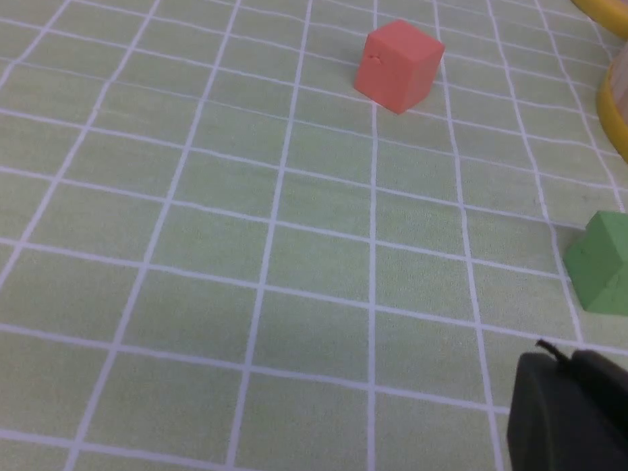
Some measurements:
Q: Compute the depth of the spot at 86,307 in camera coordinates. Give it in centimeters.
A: about 22.8 cm
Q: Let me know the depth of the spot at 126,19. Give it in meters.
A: about 0.376 m
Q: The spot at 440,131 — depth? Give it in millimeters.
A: about 364 mm
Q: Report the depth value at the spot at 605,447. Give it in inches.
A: about 3.4 in
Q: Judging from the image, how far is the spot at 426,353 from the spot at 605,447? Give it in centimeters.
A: about 16.2 cm
